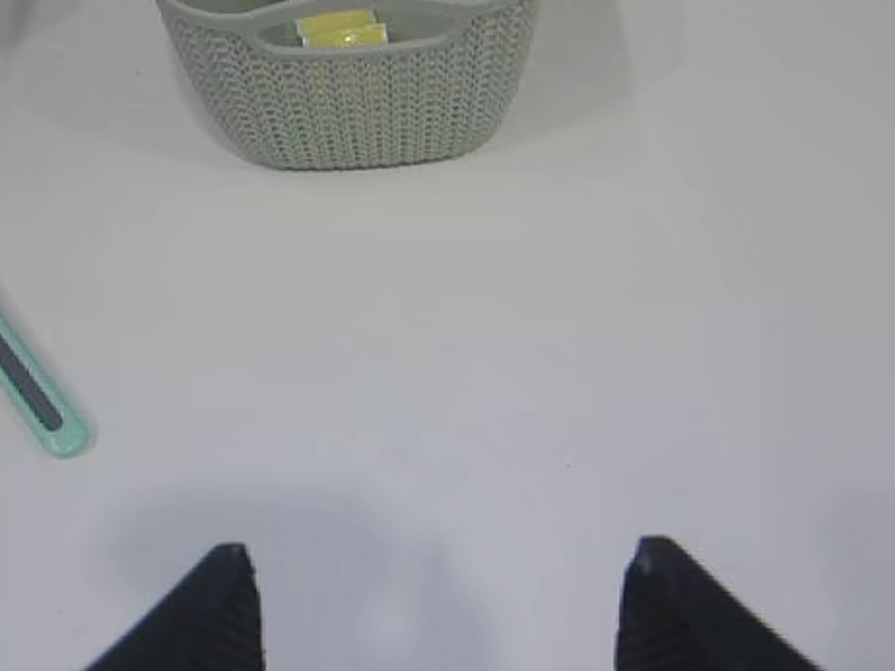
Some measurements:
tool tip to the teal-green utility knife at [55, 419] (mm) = 264
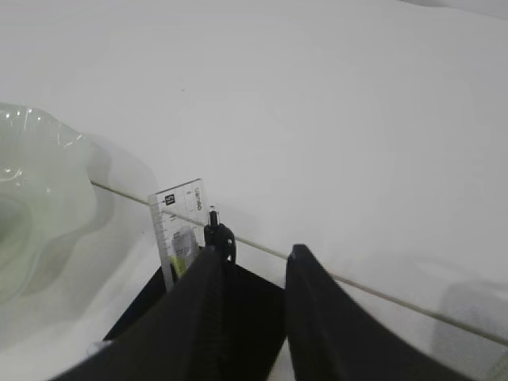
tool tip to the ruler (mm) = 81
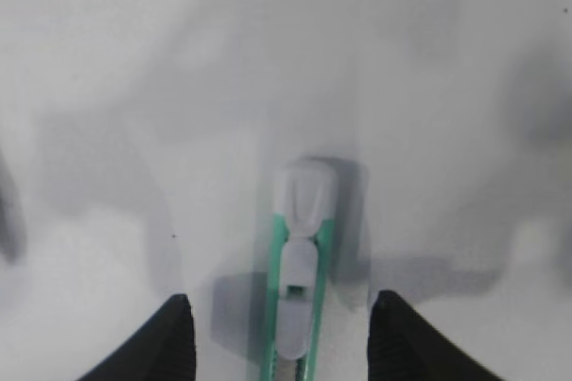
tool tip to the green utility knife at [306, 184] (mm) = 34
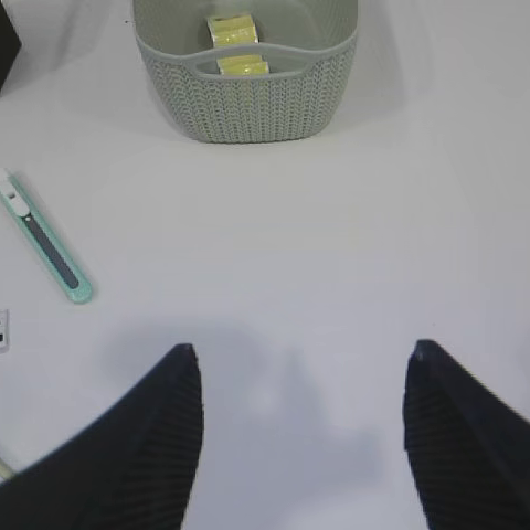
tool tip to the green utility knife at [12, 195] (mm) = 332
